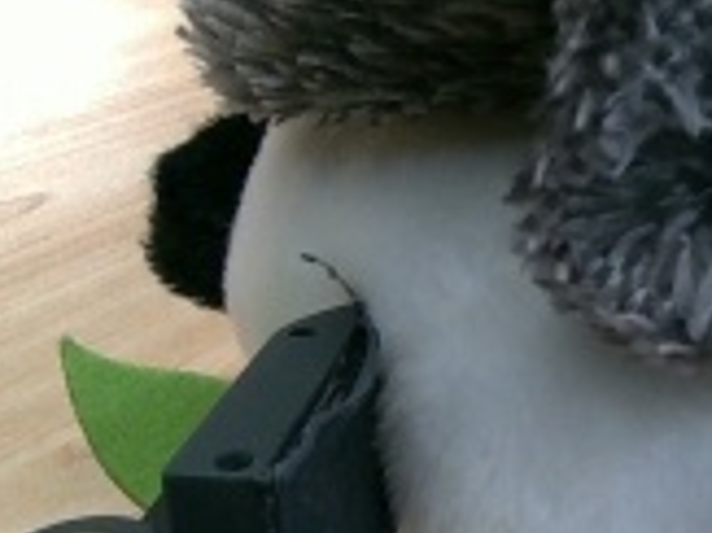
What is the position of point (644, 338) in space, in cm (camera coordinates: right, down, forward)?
(2.7, 0.7, 8.5)

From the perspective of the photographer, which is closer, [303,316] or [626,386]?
[626,386]

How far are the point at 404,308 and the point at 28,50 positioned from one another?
0.577 feet

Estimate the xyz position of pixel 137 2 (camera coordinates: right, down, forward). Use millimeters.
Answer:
(-52, -65, 262)

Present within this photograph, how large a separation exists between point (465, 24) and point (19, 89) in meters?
0.165

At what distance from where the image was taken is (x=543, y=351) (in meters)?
0.087

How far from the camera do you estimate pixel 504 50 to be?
94mm

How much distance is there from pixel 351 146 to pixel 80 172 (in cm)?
13.2

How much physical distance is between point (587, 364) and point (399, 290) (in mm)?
22

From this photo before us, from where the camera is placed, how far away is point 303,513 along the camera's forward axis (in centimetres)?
7.6

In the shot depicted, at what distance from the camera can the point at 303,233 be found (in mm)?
110

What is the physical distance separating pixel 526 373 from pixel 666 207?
20mm

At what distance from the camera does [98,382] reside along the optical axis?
188mm

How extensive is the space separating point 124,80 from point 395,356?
0.541 feet

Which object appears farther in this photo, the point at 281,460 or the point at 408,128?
the point at 408,128

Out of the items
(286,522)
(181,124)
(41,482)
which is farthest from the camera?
(181,124)

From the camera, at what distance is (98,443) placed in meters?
0.180

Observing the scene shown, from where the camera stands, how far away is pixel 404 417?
0.312 feet

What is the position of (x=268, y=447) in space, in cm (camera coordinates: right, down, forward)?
(-0.6, 1.4, 7.6)

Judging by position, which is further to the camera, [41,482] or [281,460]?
[41,482]

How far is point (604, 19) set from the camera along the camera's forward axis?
0.076 meters

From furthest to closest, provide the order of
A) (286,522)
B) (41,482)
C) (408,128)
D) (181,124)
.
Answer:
(181,124) > (41,482) > (408,128) > (286,522)

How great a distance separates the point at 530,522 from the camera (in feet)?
0.283
